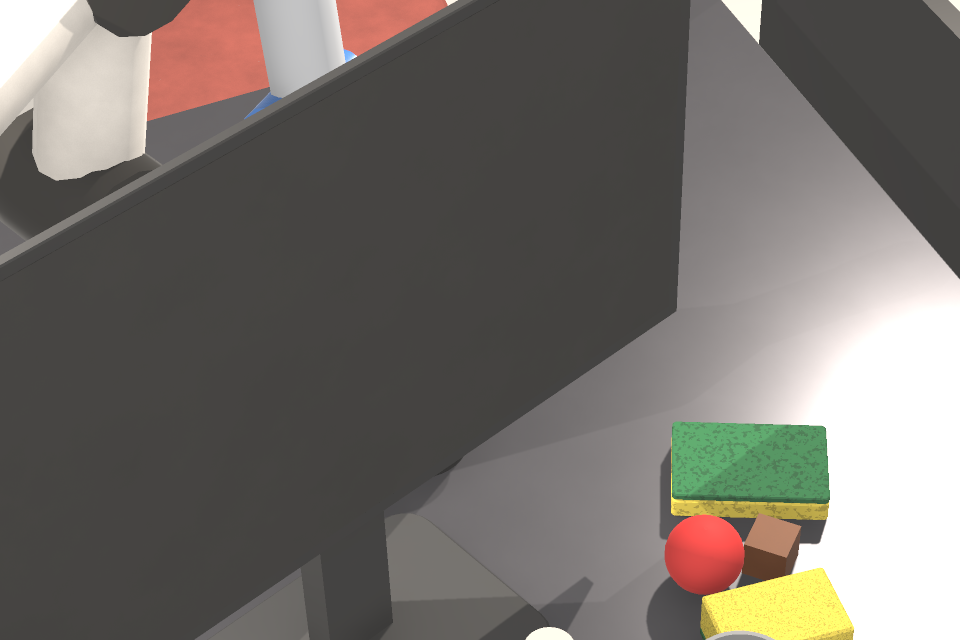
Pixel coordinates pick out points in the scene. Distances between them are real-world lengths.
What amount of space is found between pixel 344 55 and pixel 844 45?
0.538 m

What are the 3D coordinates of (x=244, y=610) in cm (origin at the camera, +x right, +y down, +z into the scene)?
(-16.8, 20.8, 166.8)

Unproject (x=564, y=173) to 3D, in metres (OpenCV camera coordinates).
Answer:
(0.054, -0.093, 1.484)

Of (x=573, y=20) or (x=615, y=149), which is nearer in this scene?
(x=573, y=20)

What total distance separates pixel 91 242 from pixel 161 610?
30.4 centimetres

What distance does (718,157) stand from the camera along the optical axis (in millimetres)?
2013

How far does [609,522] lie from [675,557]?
0.299ft

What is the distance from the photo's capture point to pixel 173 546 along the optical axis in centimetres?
140.4

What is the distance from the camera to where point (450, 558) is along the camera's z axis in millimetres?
1685

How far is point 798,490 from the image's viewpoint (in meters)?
1.703

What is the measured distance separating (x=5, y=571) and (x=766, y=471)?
62.9 cm

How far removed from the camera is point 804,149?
6.621 ft

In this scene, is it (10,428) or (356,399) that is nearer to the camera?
(10,428)

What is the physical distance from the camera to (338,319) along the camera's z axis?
1.400m

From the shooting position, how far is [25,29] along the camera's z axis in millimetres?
1503

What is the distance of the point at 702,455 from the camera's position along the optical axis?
1.731m

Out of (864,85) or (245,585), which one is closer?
(245,585)
